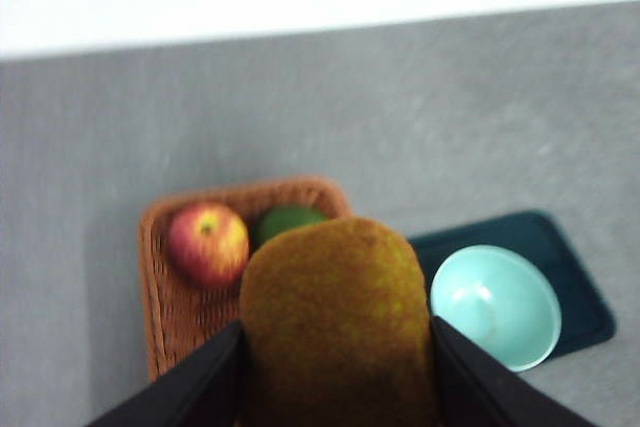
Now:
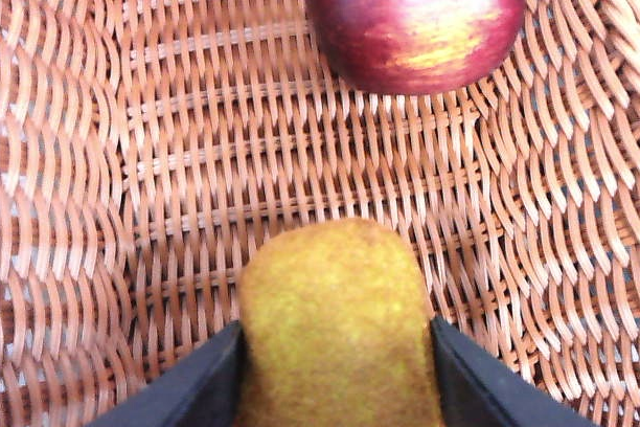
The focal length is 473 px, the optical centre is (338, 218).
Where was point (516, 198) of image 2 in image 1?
hidden
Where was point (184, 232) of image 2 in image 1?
hidden
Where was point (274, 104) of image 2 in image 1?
hidden
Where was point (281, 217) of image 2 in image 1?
hidden
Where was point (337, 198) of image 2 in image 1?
hidden
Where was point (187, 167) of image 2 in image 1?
hidden
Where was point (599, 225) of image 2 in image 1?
hidden
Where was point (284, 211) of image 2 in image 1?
hidden
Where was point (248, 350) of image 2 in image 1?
moved
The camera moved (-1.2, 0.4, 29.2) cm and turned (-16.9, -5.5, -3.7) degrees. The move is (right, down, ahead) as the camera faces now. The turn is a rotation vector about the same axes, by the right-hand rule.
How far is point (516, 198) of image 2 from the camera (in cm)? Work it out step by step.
In image 1: hidden, so can't triangulate
Depth ~ 17.0 cm
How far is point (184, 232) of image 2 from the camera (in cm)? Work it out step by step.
In image 1: hidden, so can't triangulate
Depth ~ 16.4 cm
